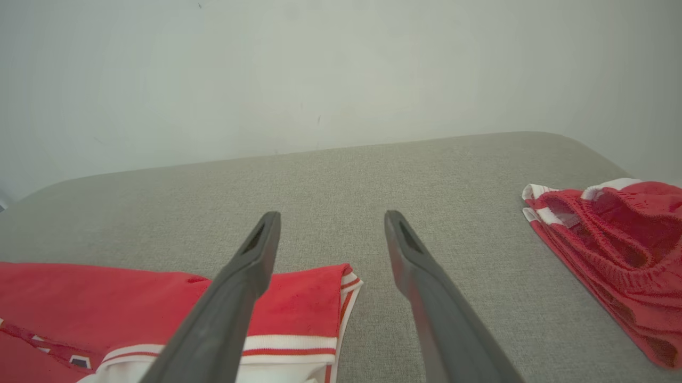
Tell me how far into the scene point (625, 28) sits, measured from the camera.
Answer: 17.6 inches
Please tell me the depth of point (80, 194) as seen from the camera.
Answer: 16.4 inches
Measure the straight-line distance from point (192, 241) to point (246, 71).
Answer: 15.4 inches
From where the camera stands, is point (147, 157) or point (333, 369) closer?
Answer: Point (333, 369)
What distance is point (246, 71) from the camera at?
Answer: 20.8 inches
Point (340, 228): more than 20 inches from the lens or not? Write 1 for yes and 0 for no.
Answer: 0
Could you estimate how far point (192, 241) is from the camera?
Answer: 10.9 inches
